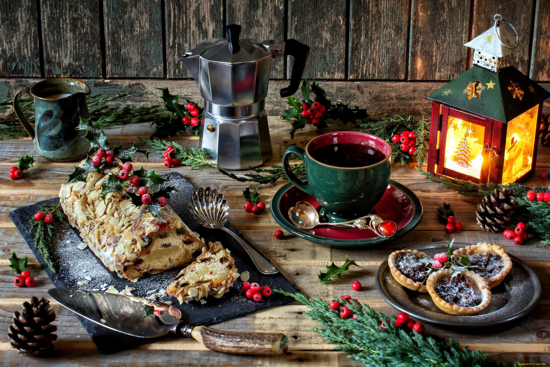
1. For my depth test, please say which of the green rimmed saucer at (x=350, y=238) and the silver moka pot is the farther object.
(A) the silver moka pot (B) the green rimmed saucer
(A)
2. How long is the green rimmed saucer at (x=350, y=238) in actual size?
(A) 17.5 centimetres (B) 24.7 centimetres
(A)
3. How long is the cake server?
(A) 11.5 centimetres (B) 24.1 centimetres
(B)
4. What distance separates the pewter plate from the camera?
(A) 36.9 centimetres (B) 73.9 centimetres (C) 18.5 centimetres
(B)
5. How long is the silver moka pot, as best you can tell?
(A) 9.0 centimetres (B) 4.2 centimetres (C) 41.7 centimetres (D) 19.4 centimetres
(D)
